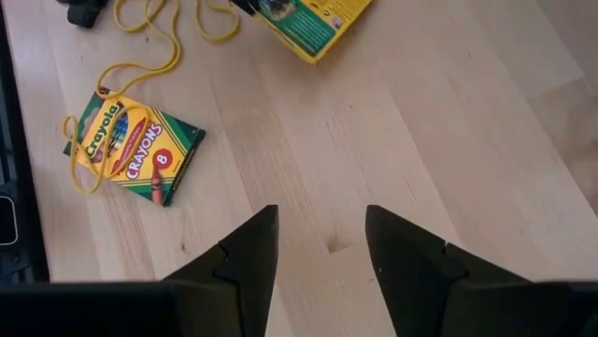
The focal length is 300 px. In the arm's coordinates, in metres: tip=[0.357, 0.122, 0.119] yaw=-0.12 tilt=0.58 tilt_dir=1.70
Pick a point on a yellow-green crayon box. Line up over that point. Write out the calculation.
Yellow-green crayon box: at (150, 176)
Where the gripper would land: (338, 224)
Error right in the picture ≈ -0.154 m
Error up in the picture ≈ 0.038 m
Picture right, in the arm's axes = (cos(yaw), sin(yaw)) = (cos(-0.12), sin(-0.12)) = (0.993, -0.120)
Picture up, in the arm's axes = (-sin(yaw), cos(yaw)) = (0.120, 0.993)
Move = error right · picture right + error up · picture up = -0.154 · (0.993, -0.120) + 0.038 · (0.120, 0.993) = (-0.148, 0.056) m
Target = tip + move = (0.357, 0.122) + (-0.148, 0.056) = (0.209, 0.178) m
Length of the move = √((-0.148)² + 0.056²) = 0.158 m
Lined up already (within 0.02 m)? 0.158 ≥ 0.02, so no
